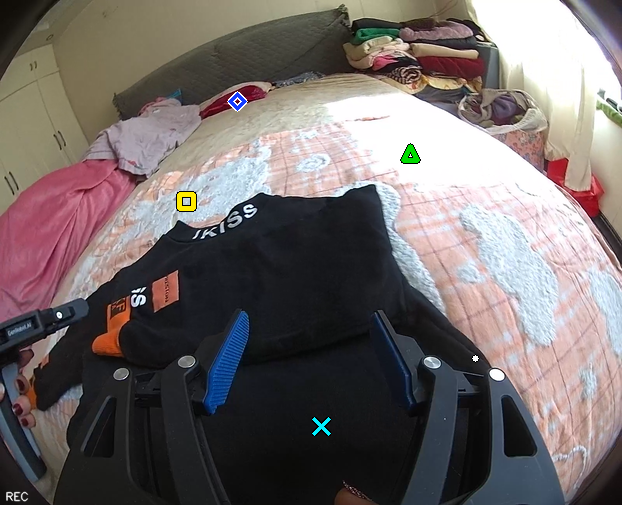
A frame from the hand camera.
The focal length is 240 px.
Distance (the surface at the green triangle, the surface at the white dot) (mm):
335
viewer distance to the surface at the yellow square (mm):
406
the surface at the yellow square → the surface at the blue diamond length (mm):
1145
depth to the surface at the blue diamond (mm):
1178
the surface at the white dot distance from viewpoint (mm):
119
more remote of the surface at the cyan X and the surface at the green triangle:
surface at the green triangle
